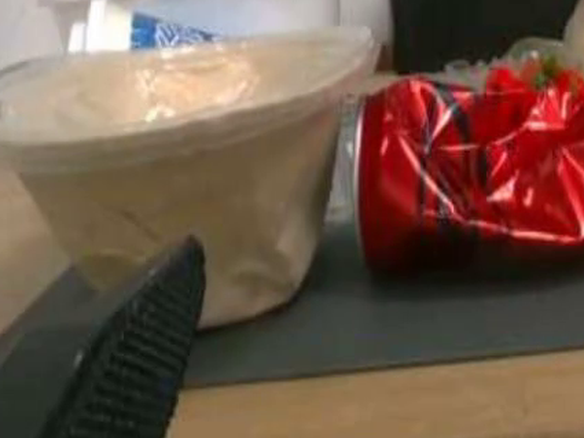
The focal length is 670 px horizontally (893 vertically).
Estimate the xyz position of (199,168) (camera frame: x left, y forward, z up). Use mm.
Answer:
(23, 188, 10)

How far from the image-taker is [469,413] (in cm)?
17.5

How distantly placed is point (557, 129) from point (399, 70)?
44.1cm

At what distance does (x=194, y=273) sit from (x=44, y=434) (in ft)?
0.133

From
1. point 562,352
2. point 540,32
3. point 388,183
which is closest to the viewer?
point 562,352

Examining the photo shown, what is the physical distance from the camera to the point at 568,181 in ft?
0.738

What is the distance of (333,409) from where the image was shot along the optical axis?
7.43 inches

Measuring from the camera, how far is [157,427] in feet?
0.351

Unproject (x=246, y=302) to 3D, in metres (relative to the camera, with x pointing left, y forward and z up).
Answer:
(0.013, 0.234, -0.021)

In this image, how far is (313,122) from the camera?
0.205 metres

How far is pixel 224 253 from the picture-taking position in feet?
0.715

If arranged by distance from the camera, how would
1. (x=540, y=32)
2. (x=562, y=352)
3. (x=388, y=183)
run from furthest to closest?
(x=540, y=32) > (x=388, y=183) > (x=562, y=352)

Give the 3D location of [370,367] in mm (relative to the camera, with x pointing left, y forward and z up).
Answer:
(-25, 202, -34)

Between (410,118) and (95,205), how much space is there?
4.24 inches

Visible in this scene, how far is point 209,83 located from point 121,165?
0.598ft

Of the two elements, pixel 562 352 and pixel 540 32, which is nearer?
pixel 562 352

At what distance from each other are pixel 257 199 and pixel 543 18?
0.541 metres

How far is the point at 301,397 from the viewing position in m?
0.197

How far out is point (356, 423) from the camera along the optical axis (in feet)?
0.596

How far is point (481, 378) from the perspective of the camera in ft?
0.615

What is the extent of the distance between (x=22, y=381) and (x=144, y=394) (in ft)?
0.057

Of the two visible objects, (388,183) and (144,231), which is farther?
(388,183)

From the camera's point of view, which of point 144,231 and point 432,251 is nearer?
point 144,231
